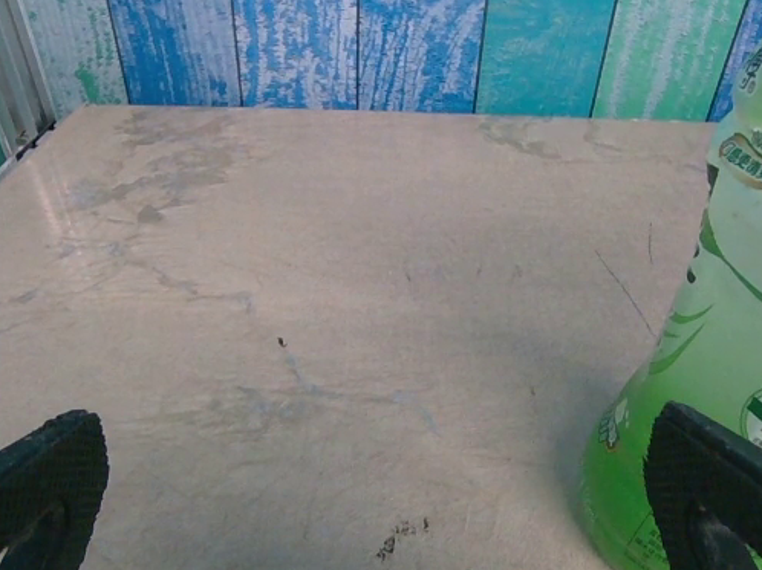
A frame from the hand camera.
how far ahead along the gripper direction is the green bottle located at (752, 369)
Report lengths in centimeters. 3.2 cm from the fingertips.
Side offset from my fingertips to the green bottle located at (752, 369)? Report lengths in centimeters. 8.2 cm right to line up with the green bottle located at (752, 369).
